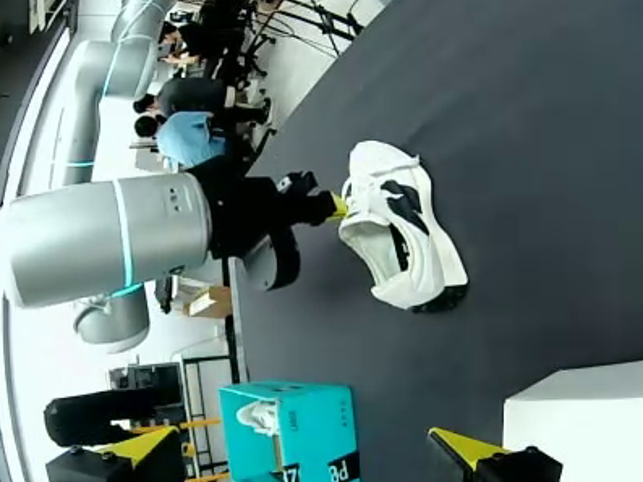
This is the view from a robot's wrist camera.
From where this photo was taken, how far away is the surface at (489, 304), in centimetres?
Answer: ~38.0 cm.
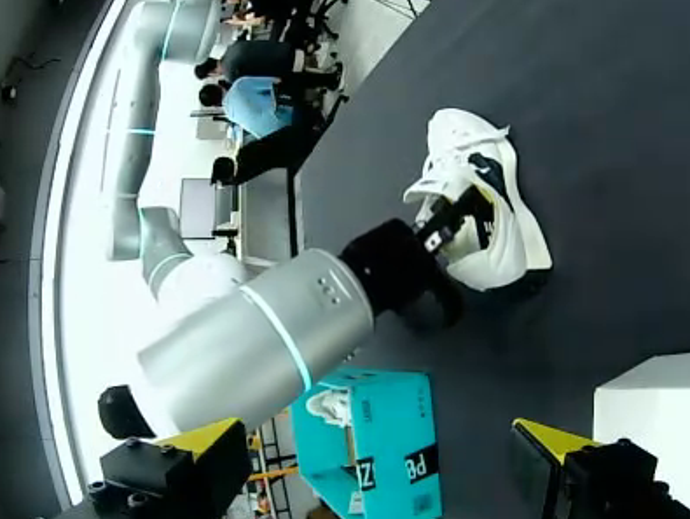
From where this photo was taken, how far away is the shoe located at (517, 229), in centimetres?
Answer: ~39.4 cm.
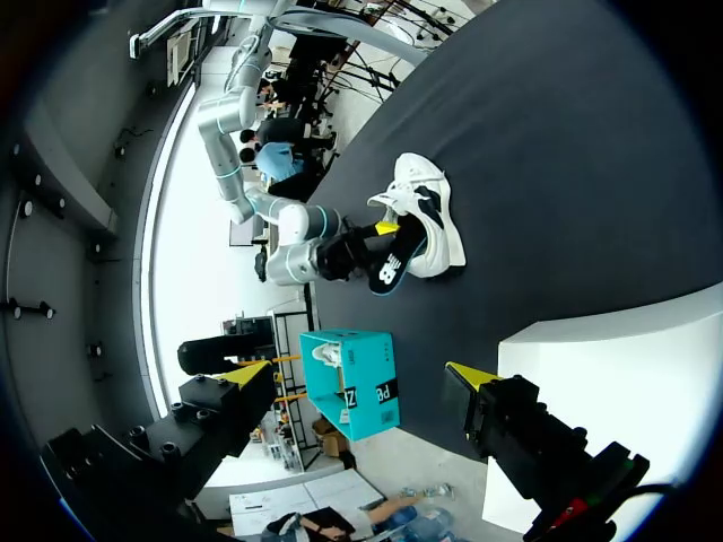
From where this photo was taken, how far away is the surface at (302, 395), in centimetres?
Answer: ~261.0 cm.
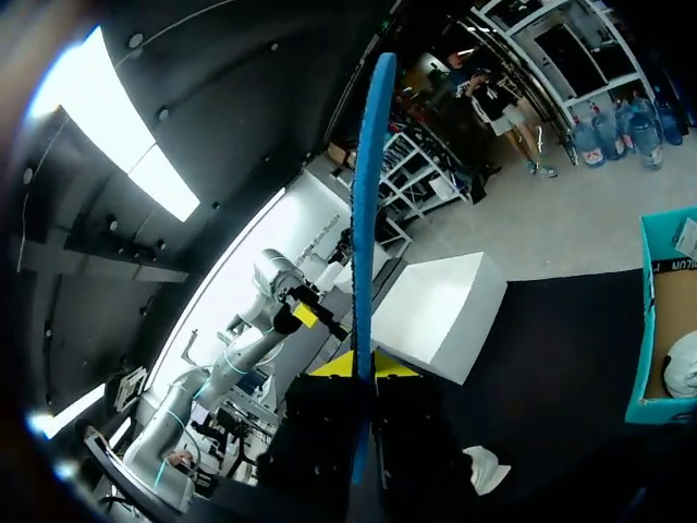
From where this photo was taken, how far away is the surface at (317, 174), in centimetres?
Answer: ~482.6 cm.
